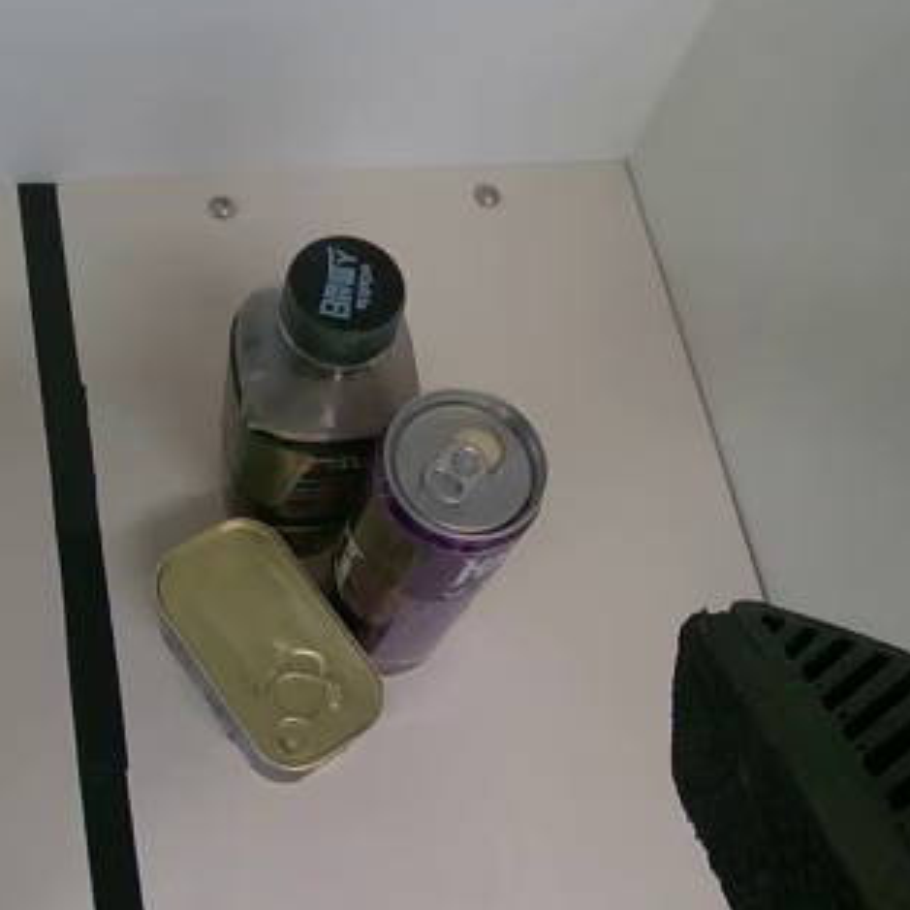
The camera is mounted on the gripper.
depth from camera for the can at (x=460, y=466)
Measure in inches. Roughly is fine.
14 in
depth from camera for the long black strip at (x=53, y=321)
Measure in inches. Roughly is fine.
21 in
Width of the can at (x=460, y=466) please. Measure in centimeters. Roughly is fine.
5 cm
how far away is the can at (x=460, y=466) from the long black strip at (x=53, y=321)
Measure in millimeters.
254 mm
